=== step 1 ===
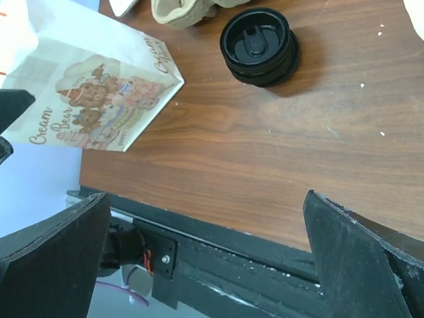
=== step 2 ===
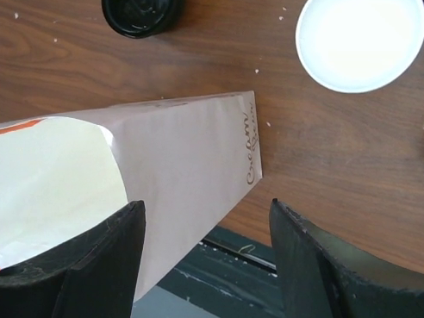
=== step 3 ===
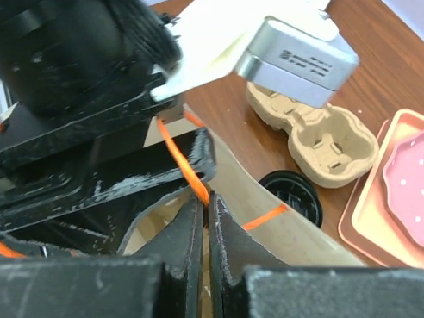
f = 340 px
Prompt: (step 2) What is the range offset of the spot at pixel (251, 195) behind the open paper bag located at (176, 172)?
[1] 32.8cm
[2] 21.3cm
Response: [2]

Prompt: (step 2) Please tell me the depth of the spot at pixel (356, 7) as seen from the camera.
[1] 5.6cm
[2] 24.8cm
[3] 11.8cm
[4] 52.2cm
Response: [2]

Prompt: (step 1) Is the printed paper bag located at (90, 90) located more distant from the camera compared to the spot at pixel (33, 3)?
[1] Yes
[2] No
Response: [1]

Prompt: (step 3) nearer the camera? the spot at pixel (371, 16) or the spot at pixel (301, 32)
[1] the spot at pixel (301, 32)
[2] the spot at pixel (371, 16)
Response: [1]

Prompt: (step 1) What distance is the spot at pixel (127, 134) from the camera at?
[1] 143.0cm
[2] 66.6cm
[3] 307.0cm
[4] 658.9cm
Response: [2]

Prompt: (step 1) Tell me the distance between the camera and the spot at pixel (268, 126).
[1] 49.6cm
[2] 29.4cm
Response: [1]

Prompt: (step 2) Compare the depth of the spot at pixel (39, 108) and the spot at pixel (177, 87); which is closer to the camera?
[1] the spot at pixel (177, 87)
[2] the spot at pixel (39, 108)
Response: [1]

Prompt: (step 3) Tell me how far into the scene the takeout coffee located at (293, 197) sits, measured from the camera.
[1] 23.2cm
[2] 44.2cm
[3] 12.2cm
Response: [2]

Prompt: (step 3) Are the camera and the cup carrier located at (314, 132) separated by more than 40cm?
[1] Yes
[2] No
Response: [1]

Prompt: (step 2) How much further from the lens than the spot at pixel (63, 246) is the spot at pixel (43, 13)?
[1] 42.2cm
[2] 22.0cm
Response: [1]

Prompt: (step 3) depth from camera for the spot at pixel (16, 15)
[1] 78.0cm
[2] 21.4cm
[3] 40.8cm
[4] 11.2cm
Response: [4]

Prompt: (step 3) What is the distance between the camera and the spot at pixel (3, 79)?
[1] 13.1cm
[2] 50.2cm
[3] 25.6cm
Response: [1]

